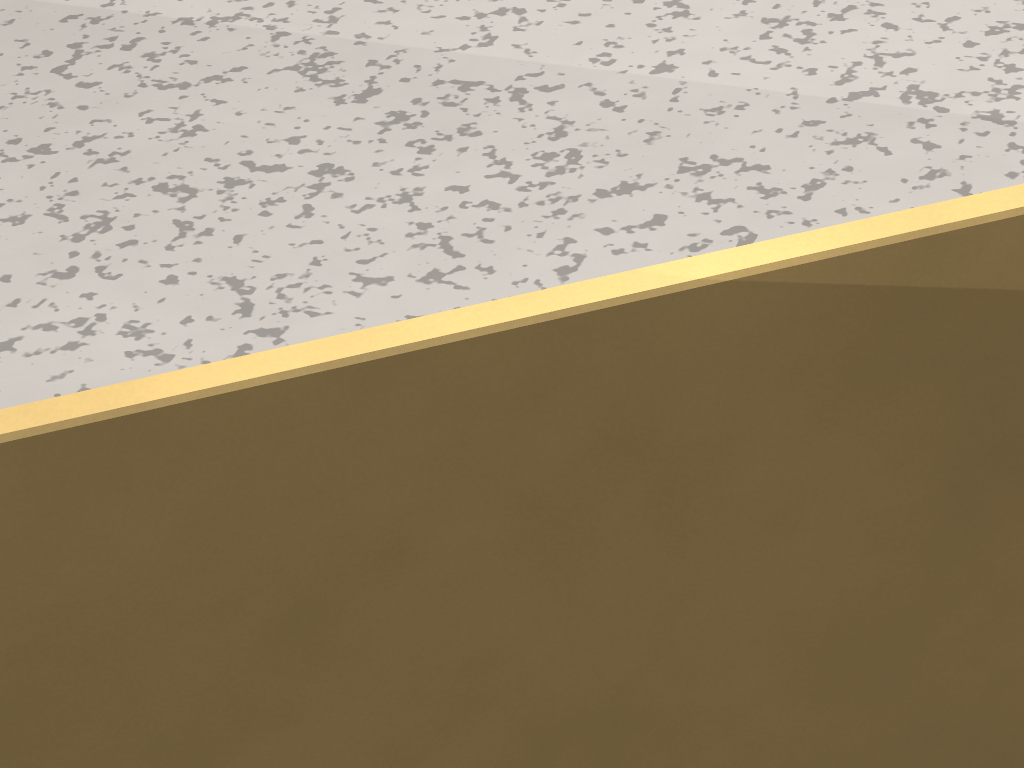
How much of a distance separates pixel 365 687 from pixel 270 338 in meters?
0.391

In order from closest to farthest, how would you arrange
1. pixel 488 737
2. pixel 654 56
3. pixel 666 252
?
pixel 488 737 < pixel 666 252 < pixel 654 56

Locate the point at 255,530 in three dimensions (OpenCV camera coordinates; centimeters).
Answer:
(-4.5, 2.6, 48.3)

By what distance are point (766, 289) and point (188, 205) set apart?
0.533 m

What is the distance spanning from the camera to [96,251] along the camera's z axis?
96.5 centimetres

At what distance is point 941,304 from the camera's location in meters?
0.503

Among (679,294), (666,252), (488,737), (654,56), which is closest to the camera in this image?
(679,294)

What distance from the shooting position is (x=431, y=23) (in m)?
1.123

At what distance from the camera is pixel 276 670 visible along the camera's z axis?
1.669ft

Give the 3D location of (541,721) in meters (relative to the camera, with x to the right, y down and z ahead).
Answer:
(0.006, 0.067, 0.544)

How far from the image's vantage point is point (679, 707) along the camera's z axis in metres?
0.555

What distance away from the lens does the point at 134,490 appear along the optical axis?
46.8 centimetres

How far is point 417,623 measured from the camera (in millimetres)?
513

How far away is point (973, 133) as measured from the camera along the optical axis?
0.996 meters

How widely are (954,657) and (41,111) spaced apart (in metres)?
0.595

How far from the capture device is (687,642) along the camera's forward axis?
54.3 centimetres

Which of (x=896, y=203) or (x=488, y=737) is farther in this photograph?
(x=896, y=203)

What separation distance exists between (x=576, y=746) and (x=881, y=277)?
0.122m

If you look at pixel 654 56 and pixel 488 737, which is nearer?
pixel 488 737

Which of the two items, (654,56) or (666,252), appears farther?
(654,56)

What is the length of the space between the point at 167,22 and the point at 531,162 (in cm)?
21.9

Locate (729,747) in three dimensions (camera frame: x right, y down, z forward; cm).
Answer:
(4.5, 7.5, 56.9)

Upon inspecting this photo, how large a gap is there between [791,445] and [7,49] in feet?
2.254
